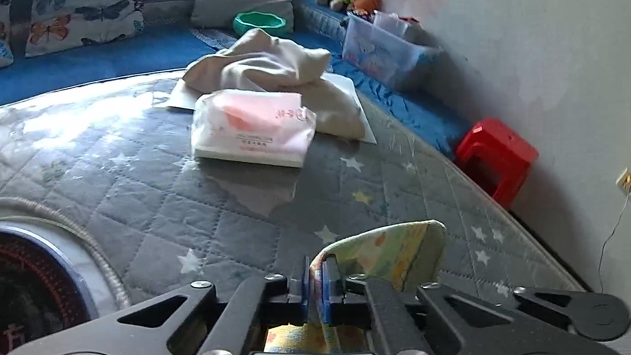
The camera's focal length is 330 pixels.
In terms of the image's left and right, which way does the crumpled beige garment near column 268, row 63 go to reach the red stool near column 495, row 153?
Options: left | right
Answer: right
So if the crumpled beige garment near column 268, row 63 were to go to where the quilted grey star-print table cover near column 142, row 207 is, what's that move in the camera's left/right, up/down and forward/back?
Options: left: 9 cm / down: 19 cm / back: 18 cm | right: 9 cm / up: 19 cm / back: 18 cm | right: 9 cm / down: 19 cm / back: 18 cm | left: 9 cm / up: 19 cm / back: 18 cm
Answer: left: 9 cm / down: 19 cm / back: 18 cm
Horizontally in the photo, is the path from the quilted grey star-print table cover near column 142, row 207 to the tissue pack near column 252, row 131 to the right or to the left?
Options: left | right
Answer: right
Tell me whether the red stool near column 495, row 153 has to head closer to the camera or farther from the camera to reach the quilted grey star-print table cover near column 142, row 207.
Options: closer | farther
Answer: closer
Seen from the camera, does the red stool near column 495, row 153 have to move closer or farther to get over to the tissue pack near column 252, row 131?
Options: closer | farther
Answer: closer
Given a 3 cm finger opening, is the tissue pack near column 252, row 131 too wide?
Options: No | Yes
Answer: Yes
